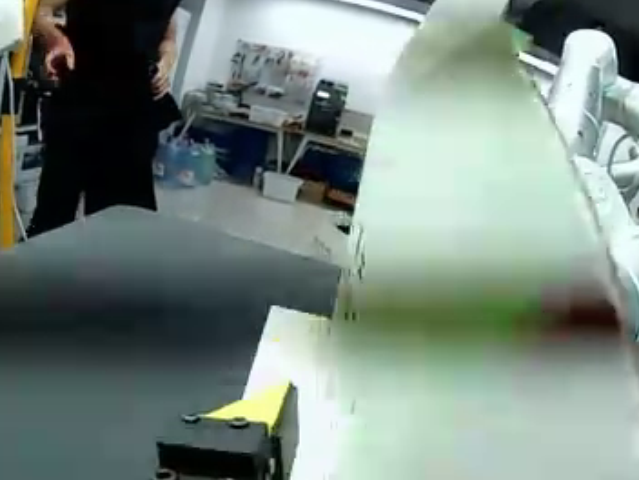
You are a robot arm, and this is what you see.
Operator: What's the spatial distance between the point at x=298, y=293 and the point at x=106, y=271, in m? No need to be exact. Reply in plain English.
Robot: The distance from the point at x=298, y=293 to the point at x=106, y=271 is 0.3 metres.
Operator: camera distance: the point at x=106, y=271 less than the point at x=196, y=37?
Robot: Yes.
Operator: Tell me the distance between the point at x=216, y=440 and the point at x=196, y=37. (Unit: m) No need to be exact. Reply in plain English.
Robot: Measured in 3D, the distance from the point at x=216, y=440 to the point at x=196, y=37 is 4.9 metres.
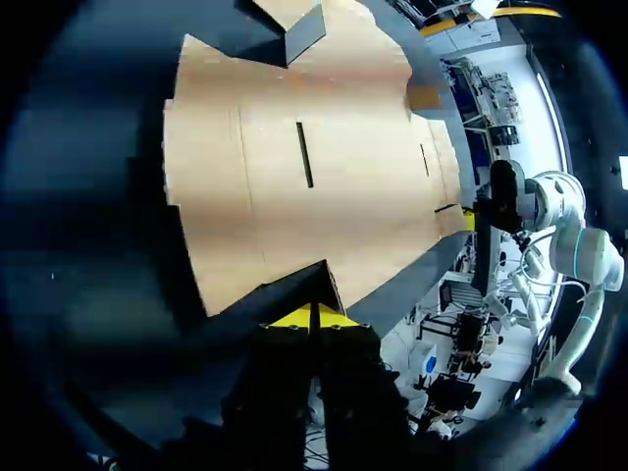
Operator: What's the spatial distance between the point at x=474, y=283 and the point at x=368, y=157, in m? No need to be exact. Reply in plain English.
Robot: The distance from the point at x=474, y=283 to the point at x=368, y=157 is 1.4 metres.
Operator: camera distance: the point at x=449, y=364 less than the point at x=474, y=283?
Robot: No.
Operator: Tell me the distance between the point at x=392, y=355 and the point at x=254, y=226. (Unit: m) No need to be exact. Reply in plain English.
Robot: Measured in 3D, the distance from the point at x=392, y=355 to the point at x=254, y=226 is 2.1 metres.
